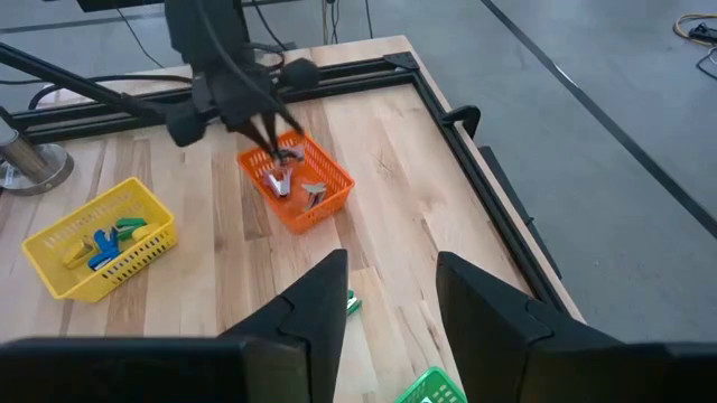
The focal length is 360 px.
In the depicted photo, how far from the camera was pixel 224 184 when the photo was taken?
0.584 m

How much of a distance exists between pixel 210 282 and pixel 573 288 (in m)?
1.373

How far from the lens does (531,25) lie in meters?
2.571

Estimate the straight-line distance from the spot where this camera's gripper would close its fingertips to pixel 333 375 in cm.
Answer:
3.7

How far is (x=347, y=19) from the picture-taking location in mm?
2605

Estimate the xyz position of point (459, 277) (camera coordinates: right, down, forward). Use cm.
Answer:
(2.3, 1.7, 8.4)

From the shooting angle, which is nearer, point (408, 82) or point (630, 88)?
point (408, 82)

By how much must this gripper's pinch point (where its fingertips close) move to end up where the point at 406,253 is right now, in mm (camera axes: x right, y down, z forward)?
(56, 53, 401)

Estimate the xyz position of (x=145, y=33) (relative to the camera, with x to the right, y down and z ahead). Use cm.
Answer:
(-144.1, -114.6, 243.3)

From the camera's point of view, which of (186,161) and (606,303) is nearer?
(186,161)

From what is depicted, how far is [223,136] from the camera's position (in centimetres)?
65.0

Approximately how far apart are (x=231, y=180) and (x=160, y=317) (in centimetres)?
22.9

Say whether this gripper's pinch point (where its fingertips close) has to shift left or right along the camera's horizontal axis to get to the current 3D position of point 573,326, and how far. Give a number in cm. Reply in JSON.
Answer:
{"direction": "right", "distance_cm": 2.6}

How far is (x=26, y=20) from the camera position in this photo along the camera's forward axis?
2.509 meters

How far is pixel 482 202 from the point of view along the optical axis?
562 mm

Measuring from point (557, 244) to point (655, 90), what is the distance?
1.403 meters

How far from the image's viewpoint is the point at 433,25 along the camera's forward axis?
2556 mm

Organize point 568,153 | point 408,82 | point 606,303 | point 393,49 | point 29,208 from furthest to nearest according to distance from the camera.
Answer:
point 568,153 → point 606,303 → point 393,49 → point 408,82 → point 29,208

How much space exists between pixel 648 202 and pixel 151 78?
6.446ft

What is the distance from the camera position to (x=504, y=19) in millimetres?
2614

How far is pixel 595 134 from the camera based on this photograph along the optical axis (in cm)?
189.1

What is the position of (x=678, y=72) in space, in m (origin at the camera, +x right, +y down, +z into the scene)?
(1.977, -0.809, 2.234)

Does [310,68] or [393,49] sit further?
[393,49]

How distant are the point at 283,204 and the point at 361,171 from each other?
0.137 meters

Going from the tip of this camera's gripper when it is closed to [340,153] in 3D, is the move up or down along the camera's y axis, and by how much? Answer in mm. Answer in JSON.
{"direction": "up", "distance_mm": 102}

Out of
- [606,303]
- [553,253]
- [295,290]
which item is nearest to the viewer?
[295,290]

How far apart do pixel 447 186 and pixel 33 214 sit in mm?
638
